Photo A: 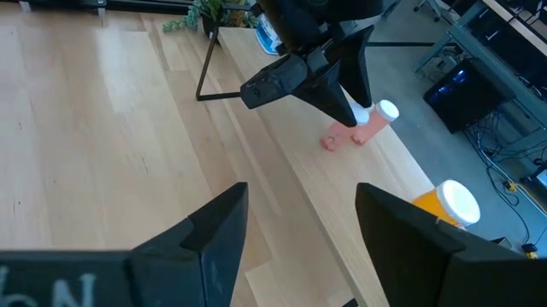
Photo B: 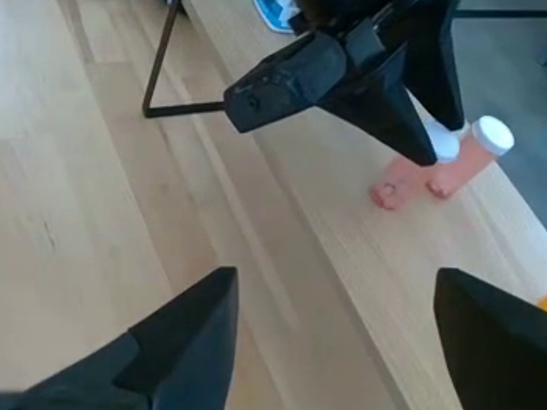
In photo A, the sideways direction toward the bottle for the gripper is right.
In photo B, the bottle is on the right.
